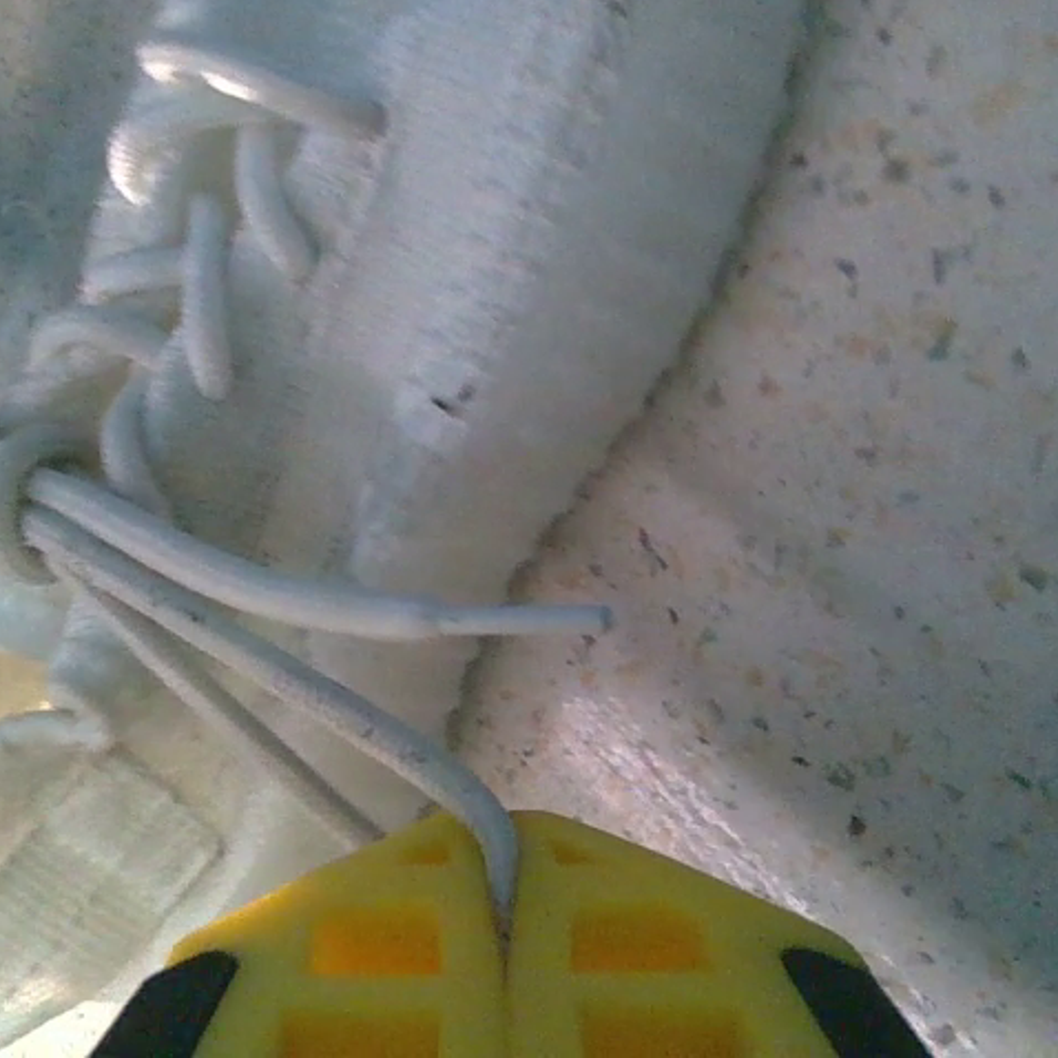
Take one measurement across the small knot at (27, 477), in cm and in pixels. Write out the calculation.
Actual span ≈ 1.7 cm
Opposite edges: (8, 564), (39, 426)
Span in the image = √((39 - 8)² + (564 - 426)²) = 141 px
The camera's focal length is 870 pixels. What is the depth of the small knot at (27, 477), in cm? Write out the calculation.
Depth = focal length × actual span / span in the image = 870 × 1.7 / 141 = 10.5 cm
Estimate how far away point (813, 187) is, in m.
0.105
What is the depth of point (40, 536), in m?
0.101
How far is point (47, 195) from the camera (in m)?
0.224
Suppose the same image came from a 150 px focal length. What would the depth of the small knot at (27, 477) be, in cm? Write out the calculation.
Depth = focal length × actual span / span in the image = 150 × 1.7 / 141 = 1.8 cm
